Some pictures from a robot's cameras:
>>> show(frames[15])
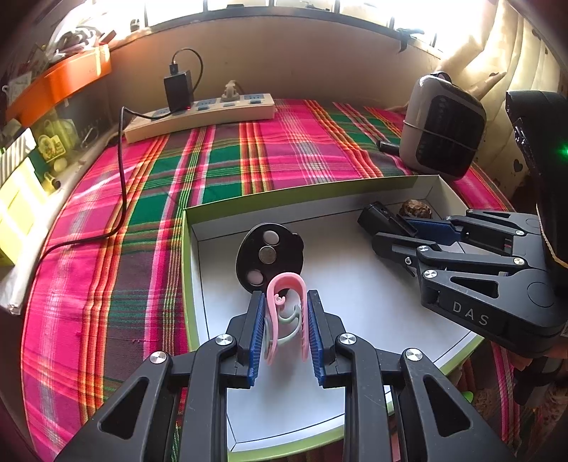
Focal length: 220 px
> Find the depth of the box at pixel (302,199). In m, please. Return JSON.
{"result_m": 0.157}
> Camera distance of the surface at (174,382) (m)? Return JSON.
{"result_m": 0.060}
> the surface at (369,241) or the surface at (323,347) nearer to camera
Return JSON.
{"result": "surface at (323,347)"}
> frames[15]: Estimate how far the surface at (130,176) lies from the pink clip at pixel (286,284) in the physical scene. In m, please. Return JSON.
{"result_m": 0.238}
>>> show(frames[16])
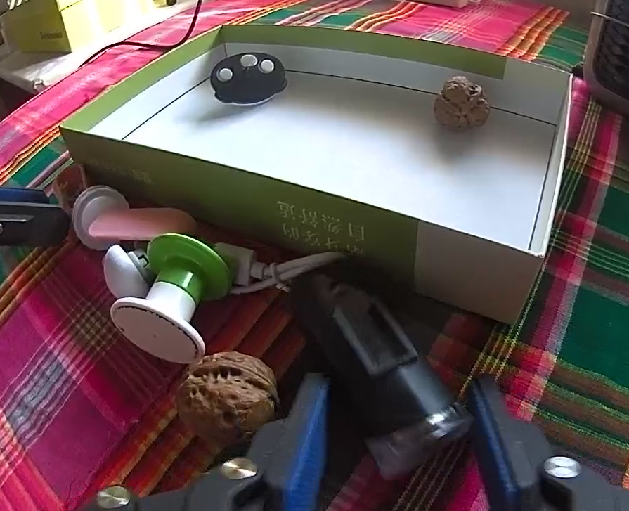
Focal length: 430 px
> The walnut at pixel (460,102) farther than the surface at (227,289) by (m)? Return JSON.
{"result_m": 0.042}
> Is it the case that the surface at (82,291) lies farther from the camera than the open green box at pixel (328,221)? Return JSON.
{"result": true}
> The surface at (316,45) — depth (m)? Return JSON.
{"result_m": 0.256}
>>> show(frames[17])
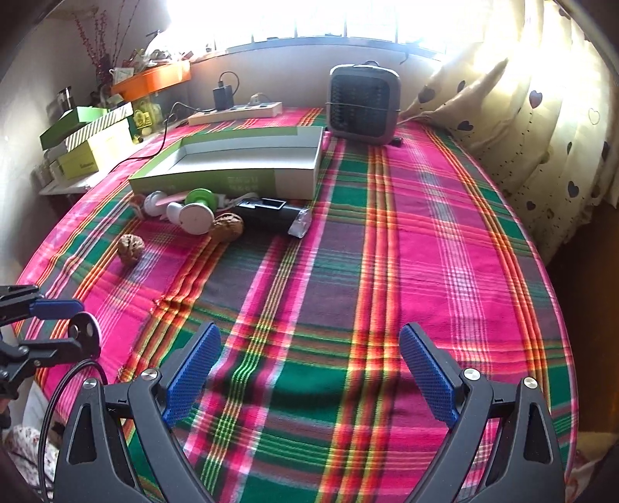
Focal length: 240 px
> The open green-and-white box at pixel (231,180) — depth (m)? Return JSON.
{"result_m": 0.225}
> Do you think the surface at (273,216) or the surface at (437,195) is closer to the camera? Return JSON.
{"result": "surface at (273,216)"}
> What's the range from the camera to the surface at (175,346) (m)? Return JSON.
{"result_m": 0.133}
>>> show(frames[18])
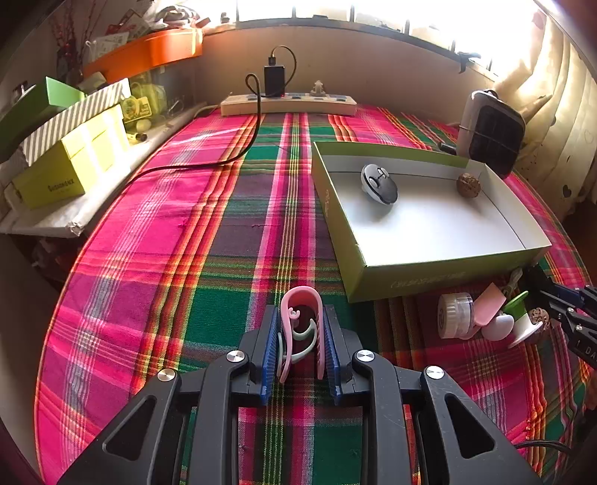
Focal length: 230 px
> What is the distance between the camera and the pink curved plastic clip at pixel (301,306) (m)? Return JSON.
{"result_m": 0.127}
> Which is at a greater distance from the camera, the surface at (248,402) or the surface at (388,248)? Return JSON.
{"result": "surface at (388,248)"}
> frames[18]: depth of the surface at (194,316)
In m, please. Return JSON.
{"result_m": 0.126}
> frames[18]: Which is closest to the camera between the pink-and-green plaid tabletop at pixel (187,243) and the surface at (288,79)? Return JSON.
{"result": "pink-and-green plaid tabletop at pixel (187,243)"}
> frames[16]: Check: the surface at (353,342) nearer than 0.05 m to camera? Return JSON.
{"result": false}
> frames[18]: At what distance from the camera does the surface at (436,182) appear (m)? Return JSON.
{"result_m": 0.224}
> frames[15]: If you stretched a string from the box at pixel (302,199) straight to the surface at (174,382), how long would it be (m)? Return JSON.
{"result_m": 0.138}
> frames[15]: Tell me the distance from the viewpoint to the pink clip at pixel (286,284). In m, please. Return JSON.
{"result_m": 0.119}
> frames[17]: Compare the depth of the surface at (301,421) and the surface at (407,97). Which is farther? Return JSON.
{"result": "surface at (407,97)"}
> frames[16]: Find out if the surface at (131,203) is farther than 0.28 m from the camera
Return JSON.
{"result": false}
